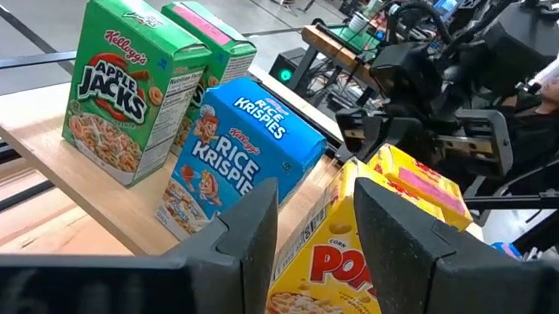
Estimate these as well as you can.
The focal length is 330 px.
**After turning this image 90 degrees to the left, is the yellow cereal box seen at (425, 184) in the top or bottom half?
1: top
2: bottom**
1

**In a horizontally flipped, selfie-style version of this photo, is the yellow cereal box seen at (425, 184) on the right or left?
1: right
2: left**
2

